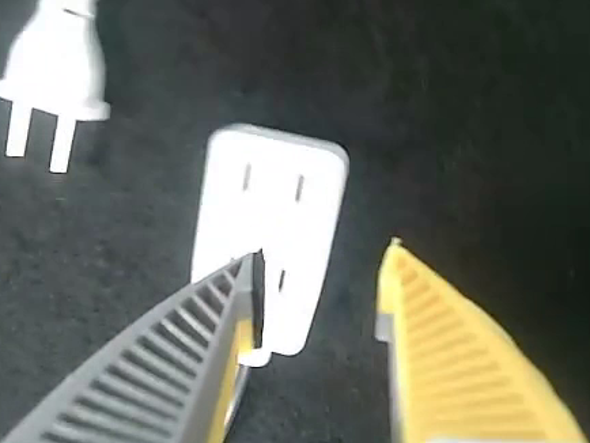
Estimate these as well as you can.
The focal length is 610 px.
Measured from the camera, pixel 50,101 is 6 in away.
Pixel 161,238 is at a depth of 6 in.
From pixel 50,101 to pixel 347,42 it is 3 in.
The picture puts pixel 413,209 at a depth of 6 in.
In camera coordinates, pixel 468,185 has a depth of 6 in.
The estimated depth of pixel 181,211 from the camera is 6 in.
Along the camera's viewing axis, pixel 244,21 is 6 in out.
